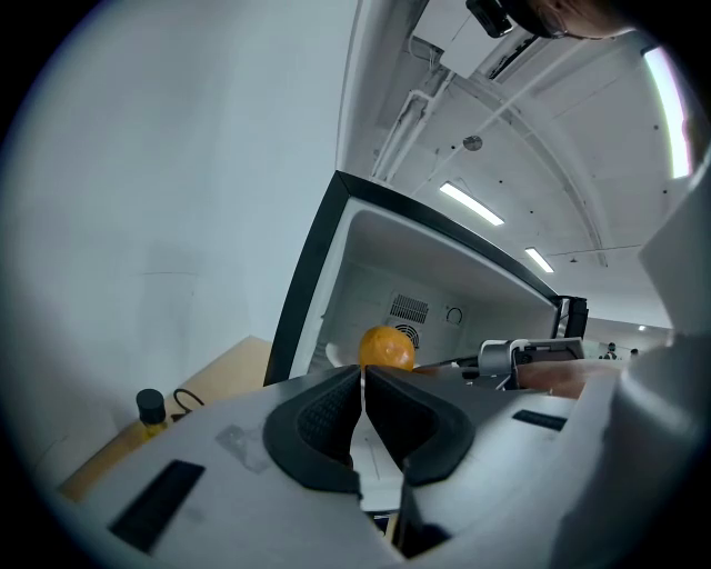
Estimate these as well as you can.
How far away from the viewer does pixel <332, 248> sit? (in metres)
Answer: 0.130 metres
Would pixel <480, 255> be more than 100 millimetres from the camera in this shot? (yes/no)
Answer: yes
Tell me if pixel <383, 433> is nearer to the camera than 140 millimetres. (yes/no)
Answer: yes
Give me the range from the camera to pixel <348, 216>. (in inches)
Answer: 5.2 inches
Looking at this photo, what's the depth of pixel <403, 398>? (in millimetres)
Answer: 70 millimetres
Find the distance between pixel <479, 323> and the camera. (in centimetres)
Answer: 32.5 centimetres
